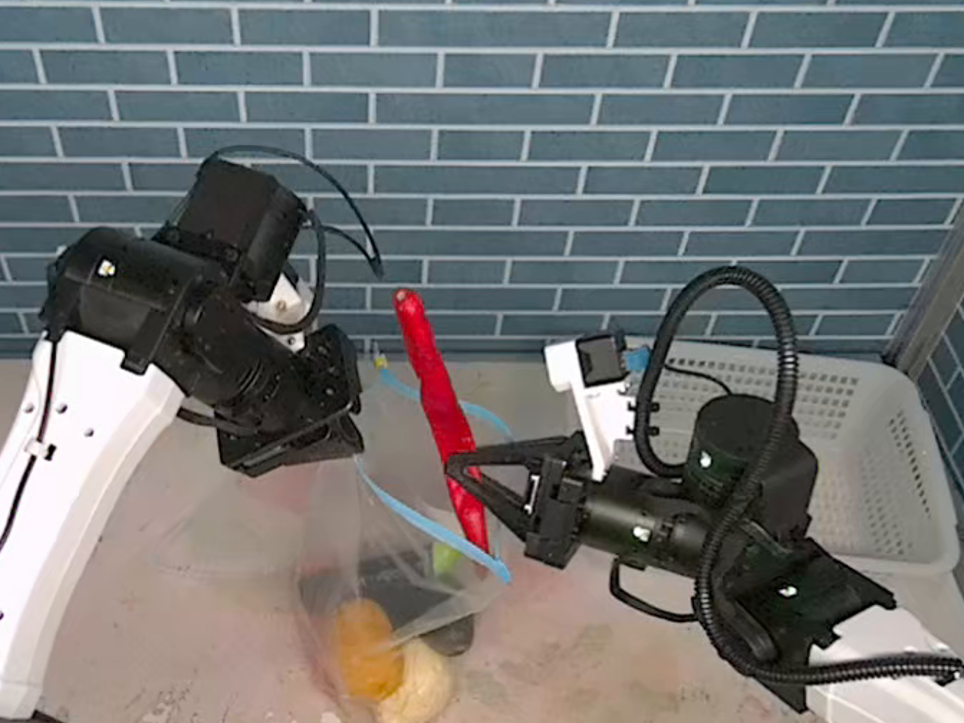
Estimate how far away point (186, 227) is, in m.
0.58
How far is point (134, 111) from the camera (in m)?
1.02
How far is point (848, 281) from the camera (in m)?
1.19
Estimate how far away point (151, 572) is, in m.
1.05
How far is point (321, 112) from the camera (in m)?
1.02
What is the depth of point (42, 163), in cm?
106.3
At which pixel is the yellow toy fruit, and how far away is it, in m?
(365, 656), 0.862 m
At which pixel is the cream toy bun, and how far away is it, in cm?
(423, 687), 90.2 cm
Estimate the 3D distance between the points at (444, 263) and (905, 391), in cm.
49.6
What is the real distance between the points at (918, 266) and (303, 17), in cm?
73.0
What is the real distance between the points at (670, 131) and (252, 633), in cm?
63.4
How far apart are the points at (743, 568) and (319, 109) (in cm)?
62.5
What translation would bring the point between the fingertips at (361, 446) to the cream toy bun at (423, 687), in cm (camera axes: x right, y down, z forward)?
5.2, 20.5, 14.7
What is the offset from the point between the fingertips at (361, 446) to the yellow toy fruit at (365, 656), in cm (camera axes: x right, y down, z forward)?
0.3, 17.0, 10.7
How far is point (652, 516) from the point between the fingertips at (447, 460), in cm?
14.5
